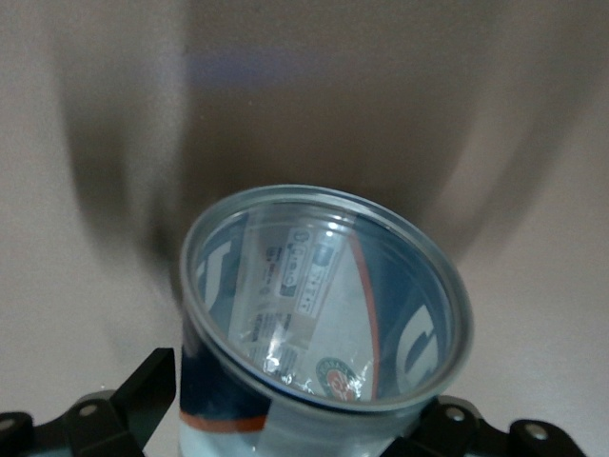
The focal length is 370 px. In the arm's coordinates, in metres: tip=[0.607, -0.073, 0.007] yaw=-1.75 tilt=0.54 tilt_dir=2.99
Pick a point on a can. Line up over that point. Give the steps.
Can: pixel (328, 324)
Spot straight below the gripper: (284, 372)
Error right in the picture ≈ 0.020 m
Error up in the picture ≈ 0.025 m
Picture right, in the arm's axes = (cos(yaw), sin(yaw)) = (cos(-1.75), sin(-1.75)) = (-0.178, -0.984)
Picture up, in the arm's axes = (-sin(yaw), cos(yaw)) = (0.984, -0.178)
Move = error right × picture right + error up × picture up = 0.020 × (-0.178, -0.984) + 0.025 × (0.984, -0.178) = (0.021, -0.024) m
Target = tip + move = (0.607, -0.073) + (0.021, -0.024) = (0.628, -0.097) m
Length of the move = √(0.021² + (-0.024)²) = 0.032 m
Lined up already (within 0.02 m)? 0.032 ≥ 0.02, so no
